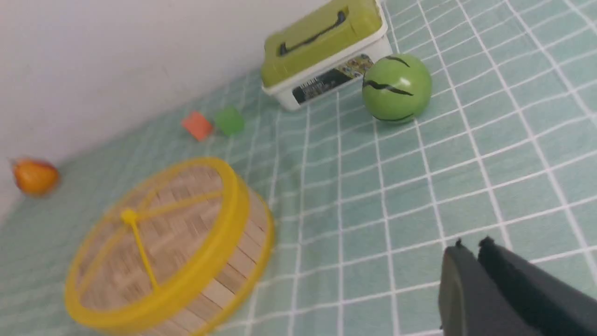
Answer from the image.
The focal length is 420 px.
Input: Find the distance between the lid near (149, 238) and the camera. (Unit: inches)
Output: ~17.5in
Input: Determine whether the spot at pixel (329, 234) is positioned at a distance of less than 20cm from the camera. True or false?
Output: false
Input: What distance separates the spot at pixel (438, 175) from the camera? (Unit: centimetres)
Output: ~42.4cm
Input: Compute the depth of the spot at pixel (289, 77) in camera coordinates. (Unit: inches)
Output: ~24.0in
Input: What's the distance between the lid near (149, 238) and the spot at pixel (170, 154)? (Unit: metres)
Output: ~0.384m
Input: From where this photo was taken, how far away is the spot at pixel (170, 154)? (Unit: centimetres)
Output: ~80.2cm
